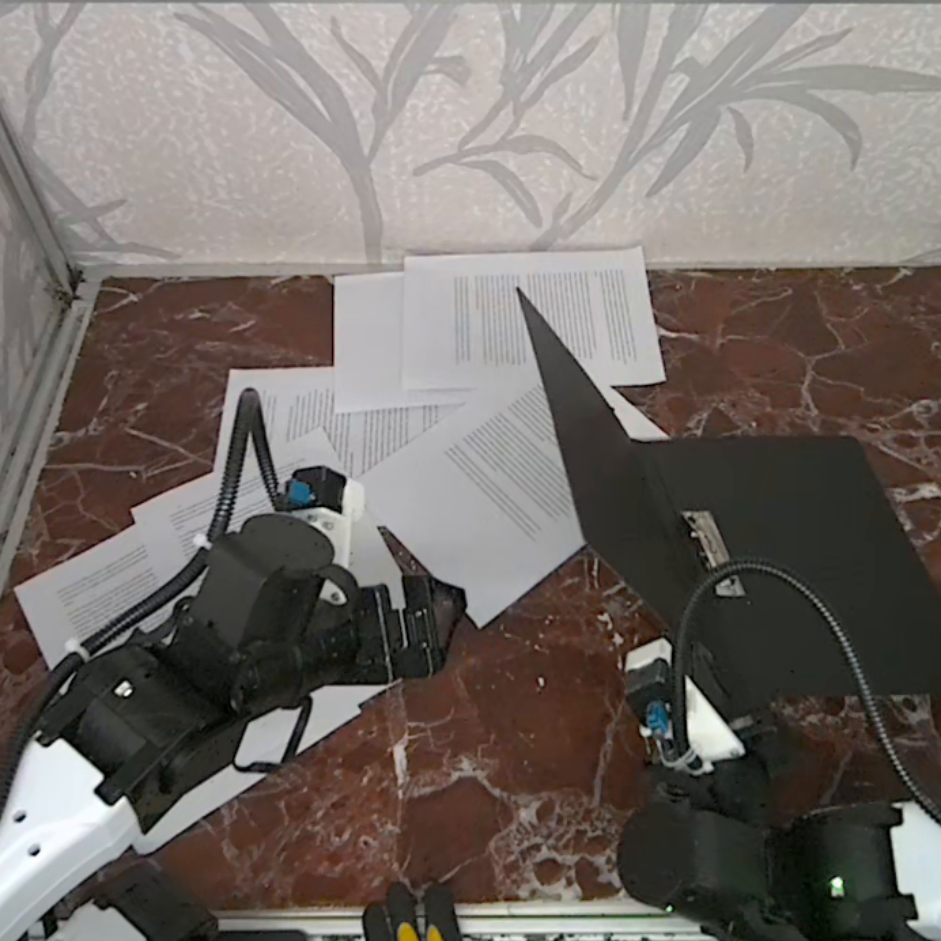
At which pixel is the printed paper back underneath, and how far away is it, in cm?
(369, 313), 118.9 cm
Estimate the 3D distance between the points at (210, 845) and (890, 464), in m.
0.759
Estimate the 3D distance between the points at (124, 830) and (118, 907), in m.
0.198
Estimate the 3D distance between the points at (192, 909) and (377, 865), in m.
0.180
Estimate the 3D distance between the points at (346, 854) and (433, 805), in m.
0.080
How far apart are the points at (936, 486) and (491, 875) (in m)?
0.596
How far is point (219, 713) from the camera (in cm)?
54.4
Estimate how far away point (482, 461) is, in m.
1.061
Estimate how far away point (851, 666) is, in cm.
57.2
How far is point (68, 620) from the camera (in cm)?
94.6
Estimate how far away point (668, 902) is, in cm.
57.0
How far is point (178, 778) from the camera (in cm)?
51.8
